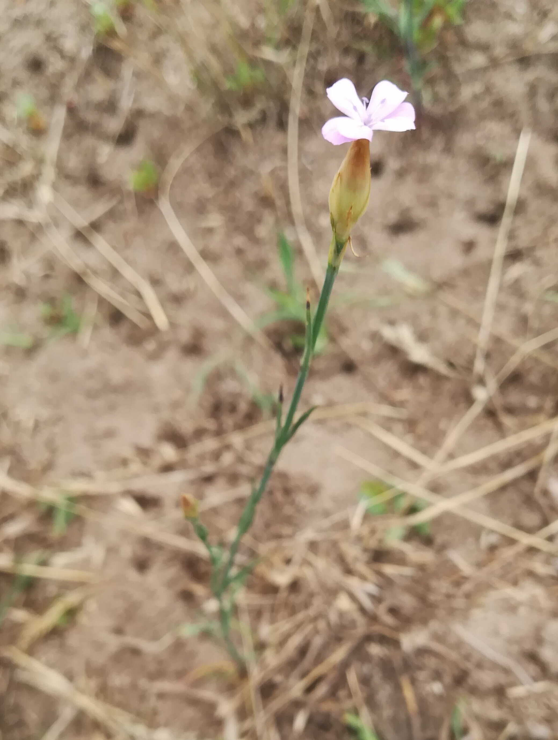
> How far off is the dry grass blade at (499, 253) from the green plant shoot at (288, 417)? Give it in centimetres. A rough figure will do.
10 cm
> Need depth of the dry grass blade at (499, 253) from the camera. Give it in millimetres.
The depth is 171 mm.
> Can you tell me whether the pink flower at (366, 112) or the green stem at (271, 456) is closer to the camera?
It looks like the pink flower is nearer.
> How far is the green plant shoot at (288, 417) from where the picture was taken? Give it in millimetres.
Roughly 97 mm.
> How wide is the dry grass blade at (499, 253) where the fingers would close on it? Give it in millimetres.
2 mm wide.
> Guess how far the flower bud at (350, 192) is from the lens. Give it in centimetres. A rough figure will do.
About 8 cm.
